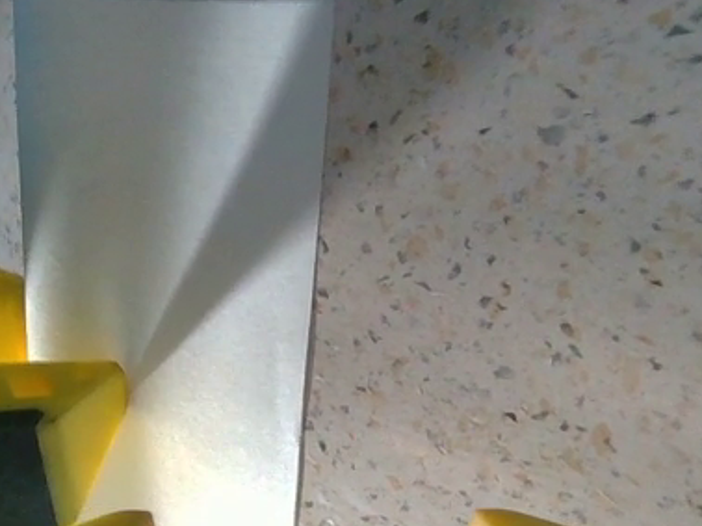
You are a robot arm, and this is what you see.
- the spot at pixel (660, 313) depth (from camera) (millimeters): 118
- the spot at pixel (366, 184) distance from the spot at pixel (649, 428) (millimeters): 67
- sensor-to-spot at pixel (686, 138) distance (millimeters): 112
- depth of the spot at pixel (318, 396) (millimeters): 162
